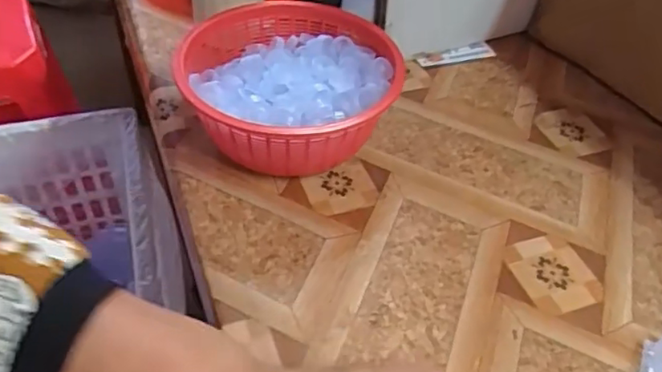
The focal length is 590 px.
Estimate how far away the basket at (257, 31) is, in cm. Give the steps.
Endpoints: (173, 74), (405, 74)
Physical size ≈ 20.1 cm
Size in pixels = 405 - 173 = 232 px
Distance from the camera = focal length * physical size / size in pixels = 590 * 20.1 / 232 = 51.1 cm
